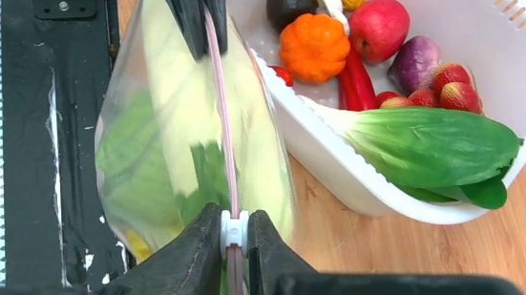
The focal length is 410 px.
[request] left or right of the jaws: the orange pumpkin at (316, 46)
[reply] Right, that's it.
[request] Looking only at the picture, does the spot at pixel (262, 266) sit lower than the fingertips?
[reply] Yes.
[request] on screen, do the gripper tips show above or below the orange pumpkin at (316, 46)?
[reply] The gripper tips appear below the orange pumpkin at (316, 46) in the image.
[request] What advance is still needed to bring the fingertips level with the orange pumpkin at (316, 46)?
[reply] Roughly 313 millimeters ahead of the tips.
